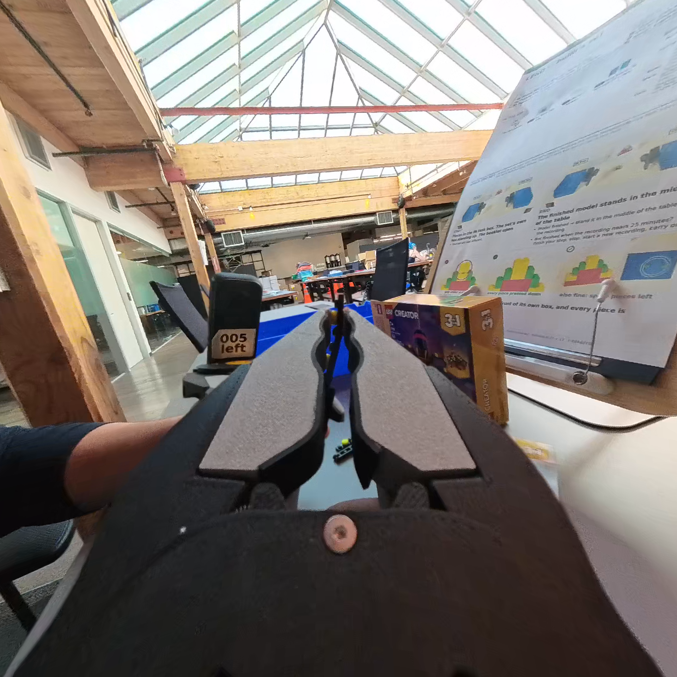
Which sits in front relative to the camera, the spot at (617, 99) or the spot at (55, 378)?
the spot at (617, 99)
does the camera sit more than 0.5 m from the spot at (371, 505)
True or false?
false
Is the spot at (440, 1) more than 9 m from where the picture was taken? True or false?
false
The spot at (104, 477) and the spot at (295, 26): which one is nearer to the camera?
the spot at (104, 477)
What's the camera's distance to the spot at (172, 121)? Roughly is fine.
roughly 4.82 m
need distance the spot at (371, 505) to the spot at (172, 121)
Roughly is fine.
roughly 6.62 m
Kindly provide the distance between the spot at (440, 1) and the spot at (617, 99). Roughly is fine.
roughly 6.60 m
